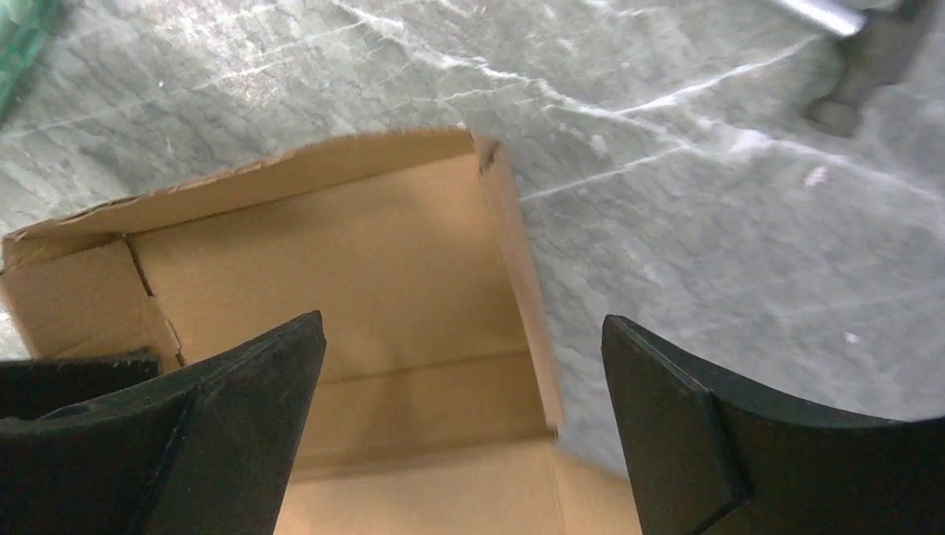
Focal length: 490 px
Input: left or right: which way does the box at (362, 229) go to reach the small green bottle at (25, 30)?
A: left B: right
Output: A
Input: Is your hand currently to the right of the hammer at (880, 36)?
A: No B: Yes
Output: A
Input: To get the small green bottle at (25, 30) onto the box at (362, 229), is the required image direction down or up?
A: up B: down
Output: B
